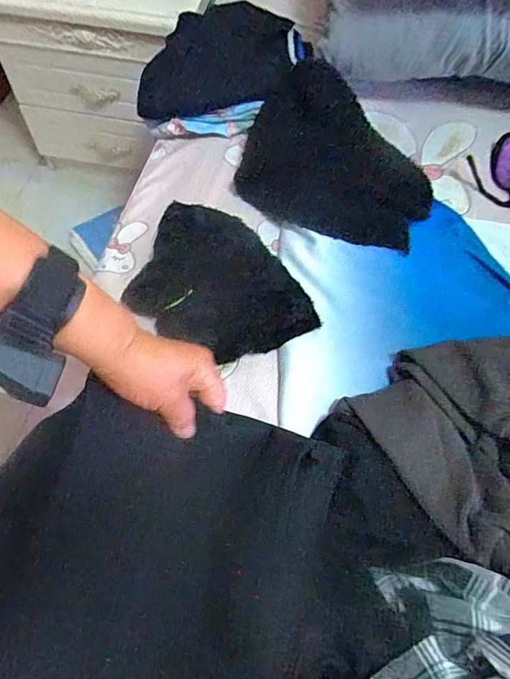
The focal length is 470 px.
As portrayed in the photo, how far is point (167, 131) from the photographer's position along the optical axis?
710 millimetres

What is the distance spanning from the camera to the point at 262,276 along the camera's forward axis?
1.719ft

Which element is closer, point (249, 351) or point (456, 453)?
point (456, 453)

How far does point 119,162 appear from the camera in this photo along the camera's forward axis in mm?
1236

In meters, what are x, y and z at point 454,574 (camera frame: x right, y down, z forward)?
(0.148, 0.175, 0.346)

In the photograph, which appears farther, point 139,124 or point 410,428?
point 139,124

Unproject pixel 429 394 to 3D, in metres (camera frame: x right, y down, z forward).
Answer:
(0.167, 0.053, 0.448)

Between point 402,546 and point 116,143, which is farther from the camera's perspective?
point 116,143

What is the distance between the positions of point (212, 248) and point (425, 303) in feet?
0.846

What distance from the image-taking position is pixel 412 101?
2.417ft

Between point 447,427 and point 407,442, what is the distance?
4.1cm

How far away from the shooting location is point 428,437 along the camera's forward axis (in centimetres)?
42.7

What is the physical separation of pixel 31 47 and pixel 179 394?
1.030 meters

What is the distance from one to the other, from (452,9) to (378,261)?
370 millimetres

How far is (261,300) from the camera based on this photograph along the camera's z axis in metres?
0.518

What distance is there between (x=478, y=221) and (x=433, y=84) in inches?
9.82

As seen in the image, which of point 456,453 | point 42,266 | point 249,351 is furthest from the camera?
point 249,351

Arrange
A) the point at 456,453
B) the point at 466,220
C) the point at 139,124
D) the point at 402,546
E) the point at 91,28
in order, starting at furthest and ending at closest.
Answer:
the point at 139,124 → the point at 91,28 → the point at 466,220 → the point at 456,453 → the point at 402,546

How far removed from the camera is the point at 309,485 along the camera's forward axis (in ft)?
1.348

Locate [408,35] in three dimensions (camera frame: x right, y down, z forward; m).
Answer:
(0.215, -0.427, 0.655)

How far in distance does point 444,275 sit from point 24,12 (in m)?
0.989

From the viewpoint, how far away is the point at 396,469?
1.353ft

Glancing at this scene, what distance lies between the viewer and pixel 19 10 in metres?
0.947
